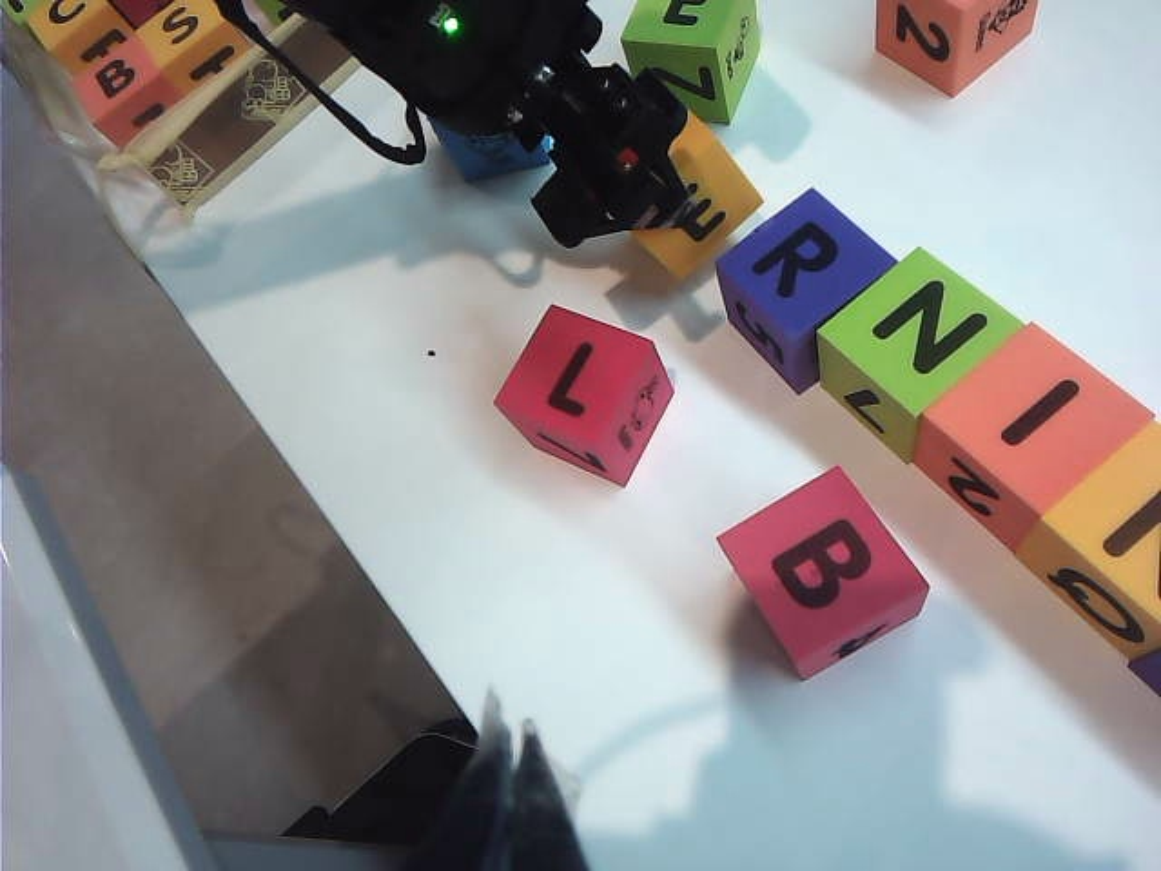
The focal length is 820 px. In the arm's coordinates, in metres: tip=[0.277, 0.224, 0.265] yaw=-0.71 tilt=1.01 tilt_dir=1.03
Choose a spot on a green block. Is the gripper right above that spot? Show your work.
Green block: pixel (920, 327)
Where the gripper would land: (738, 804)
Error right in the image ≈ 0.080 m
Error up in the image ≈ 0.158 m
Image right, in the arm's axes = (cos(yaw), sin(yaw)) = (cos(-0.71), sin(-0.71)) = (0.758, -0.652)
Image up, in the arm's axes = (-sin(yaw), cos(yaw)) = (0.652, 0.758)
Move = error right · image right + error up · image up = 0.080 · (0.758, -0.652) + 0.158 · (0.652, 0.758) = (0.164, 0.068) m
Goal = tip + move = (0.277, 0.224) + (0.164, 0.068) = (0.441, 0.292) m
Length of the move = √(0.164² + 0.068²) = 0.178 m
Lined up (within 0.02 m)? 0.178 ≥ 0.02, so no
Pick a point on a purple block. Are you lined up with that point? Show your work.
Purple block: pixel (808, 262)
Where the gripper would land: (738, 804)
Error right in the image ≈ 0.044 m
Error up in the image ≈ 0.192 m
Image right, in the arm's axes = (cos(yaw), sin(yaw)) = (cos(-0.71), sin(-0.71)) = (0.758, -0.652)
Image up, in the arm's axes = (-sin(yaw), cos(yaw)) = (0.652, 0.758)
Move = error right · image right + error up · image up = 0.044 · (0.758, -0.652) + 0.192 · (0.652, 0.758) = (0.159, 0.117) m
Goal = tip + move = (0.277, 0.224) + (0.159, 0.117) = (0.436, 0.341) m
Length of the move = √(0.159² + 0.117²) = 0.197 m
Lined up (within 0.02 m)? 0.197 ≥ 0.02, so no
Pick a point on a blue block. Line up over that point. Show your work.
Blue block: pixel (478, 155)
Where the gripper would land: (738, 804)
Error right in the image ≈ -0.117 m
Error up in the image ≈ 0.311 m
Image right, in the arm's axes = (cos(yaw), sin(yaw)) = (cos(-0.71), sin(-0.71)) = (0.758, -0.652)
Image up, in the arm's axes = (-sin(yaw), cos(yaw)) = (0.652, 0.758)
Move = error right · image right + error up · image up = -0.117 · (0.758, -0.652) + 0.311 · (0.652, 0.758) = (0.114, 0.312) m
Goal = tip + move = (0.277, 0.224) + (0.114, 0.312) = (0.391, 0.536) m
Length of the move = √(0.114² + 0.312²) = 0.332 m
Lined up to begin with (within 0.02 m)? 0.332 ≥ 0.02, so no
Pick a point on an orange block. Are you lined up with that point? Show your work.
Orange block: pixel (1034, 418)
Where the gripper would land: (738, 804)
Error right in the image ≈ 0.111 m
Error up in the image ≈ 0.119 m
Image right, in the arm's axes = (cos(yaw), sin(yaw)) = (cos(-0.71), sin(-0.71)) = (0.758, -0.652)
Image up, in the arm's axes = (-sin(yaw), cos(yaw)) = (0.652, 0.758)
Move = error right · image right + error up · image up = 0.111 · (0.758, -0.652) + 0.119 · (0.652, 0.758) = (0.162, 0.018) m
Goal = tip + move = (0.277, 0.224) + (0.162, 0.018) = (0.439, 0.242) m
Length of the move = √(0.162² + 0.018²) = 0.163 m
Lined up (within 0.02 m)? 0.163 ≥ 0.02, so no
